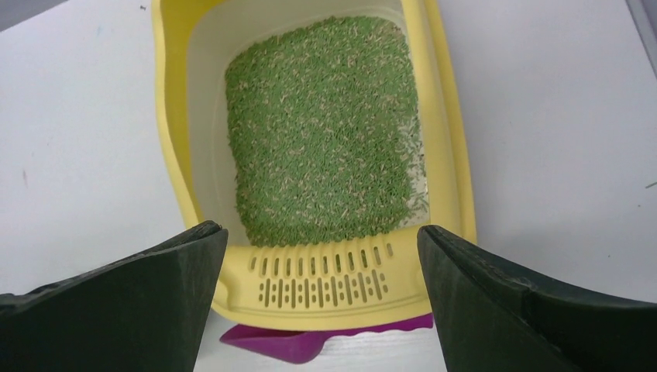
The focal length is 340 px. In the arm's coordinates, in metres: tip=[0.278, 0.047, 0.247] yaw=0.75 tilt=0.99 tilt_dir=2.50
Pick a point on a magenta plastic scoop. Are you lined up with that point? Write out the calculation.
Magenta plastic scoop: at (293, 346)
Spot straight below the gripper: (378, 220)
Error right in the picture: about -0.081 m
Error up in the picture: about -0.127 m
Picture right, in the arm's axes = (cos(yaw), sin(yaw)) = (cos(0.75), sin(0.75)) = (0.732, 0.682)
Picture up, in the arm's axes = (-sin(yaw), cos(yaw)) = (-0.682, 0.732)
Move = error right * picture right + error up * picture up = -0.081 * (0.732, 0.682) + (-0.127) * (-0.682, 0.732) = (0.027, -0.148) m
New position = tip + move = (0.278, 0.047) + (0.027, -0.148) = (0.305, -0.101) m
Length of the move = sqrt(0.027^2 + (-0.148)^2) = 0.150 m
Lined up (within 0.02 m)? 0.150 >= 0.02, so no
